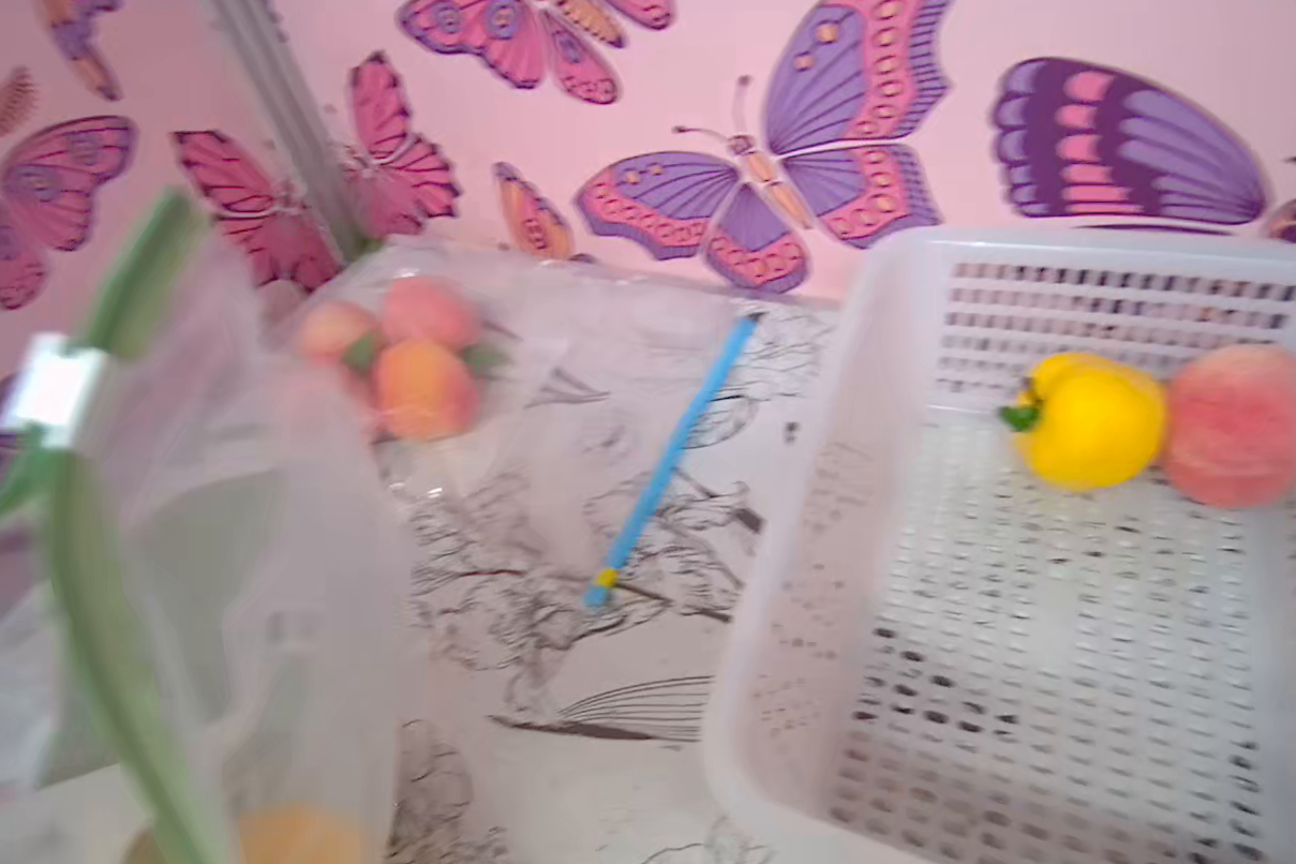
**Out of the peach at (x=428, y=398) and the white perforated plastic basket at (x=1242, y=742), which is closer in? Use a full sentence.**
Comparing how far the peach at (x=428, y=398) and the white perforated plastic basket at (x=1242, y=742) are from the camera, the nearer is the white perforated plastic basket.

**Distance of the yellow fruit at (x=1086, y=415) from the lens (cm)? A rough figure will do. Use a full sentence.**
Looking through the camera, the yellow fruit at (x=1086, y=415) is about 37 centimeters away.

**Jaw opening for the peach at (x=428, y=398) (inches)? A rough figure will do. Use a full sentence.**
Edge to edge, the peach at (x=428, y=398) spans 3 inches.

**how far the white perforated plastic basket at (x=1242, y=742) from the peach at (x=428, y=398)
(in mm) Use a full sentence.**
A straight line from the white perforated plastic basket at (x=1242, y=742) to the peach at (x=428, y=398) would be 500 millimeters long.

